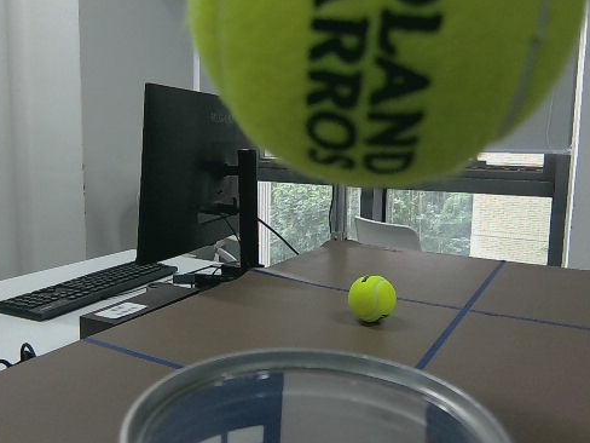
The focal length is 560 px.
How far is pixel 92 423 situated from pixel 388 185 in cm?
50.8

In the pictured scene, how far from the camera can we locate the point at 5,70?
7.533 ft

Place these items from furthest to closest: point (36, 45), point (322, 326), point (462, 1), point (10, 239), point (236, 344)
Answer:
point (10, 239) > point (36, 45) > point (322, 326) > point (236, 344) > point (462, 1)

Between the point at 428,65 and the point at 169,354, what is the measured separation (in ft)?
2.147

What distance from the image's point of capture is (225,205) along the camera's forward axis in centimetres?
124.3

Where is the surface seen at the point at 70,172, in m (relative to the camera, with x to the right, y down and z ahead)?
(-0.918, -0.201, 2.276)

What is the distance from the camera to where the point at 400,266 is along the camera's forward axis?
115.4 centimetres

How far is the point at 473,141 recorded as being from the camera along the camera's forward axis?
84mm

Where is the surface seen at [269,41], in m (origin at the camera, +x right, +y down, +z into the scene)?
(-0.004, -0.025, 0.078)

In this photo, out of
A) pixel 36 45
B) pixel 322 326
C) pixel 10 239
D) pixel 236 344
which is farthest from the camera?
pixel 10 239

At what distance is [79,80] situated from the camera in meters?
2.198

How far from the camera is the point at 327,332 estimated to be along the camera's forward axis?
765 mm

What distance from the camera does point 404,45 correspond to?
0.238 feet

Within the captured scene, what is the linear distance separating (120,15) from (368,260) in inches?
69.33

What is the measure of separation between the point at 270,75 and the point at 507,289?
3.281ft

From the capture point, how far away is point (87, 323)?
2.967 ft

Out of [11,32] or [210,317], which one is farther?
[11,32]

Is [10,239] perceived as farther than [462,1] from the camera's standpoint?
Yes

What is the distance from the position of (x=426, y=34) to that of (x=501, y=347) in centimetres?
72.5

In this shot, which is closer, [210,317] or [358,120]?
[358,120]

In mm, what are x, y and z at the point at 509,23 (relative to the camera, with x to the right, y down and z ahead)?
(27, -25, 72)

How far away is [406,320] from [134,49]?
81.01 inches

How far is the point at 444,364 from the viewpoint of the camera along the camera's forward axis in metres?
0.670
